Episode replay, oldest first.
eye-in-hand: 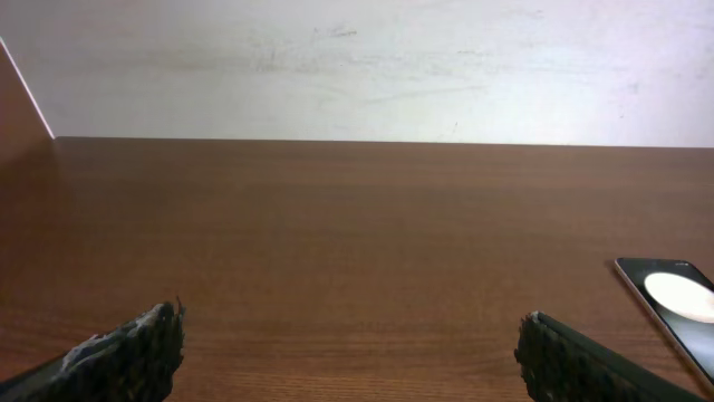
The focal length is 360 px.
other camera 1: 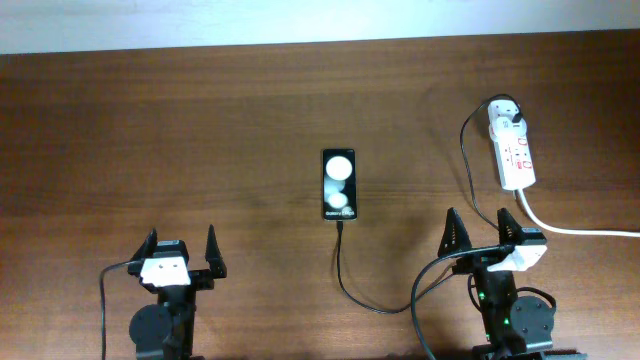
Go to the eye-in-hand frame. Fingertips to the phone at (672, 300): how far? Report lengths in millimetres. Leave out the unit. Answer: 349
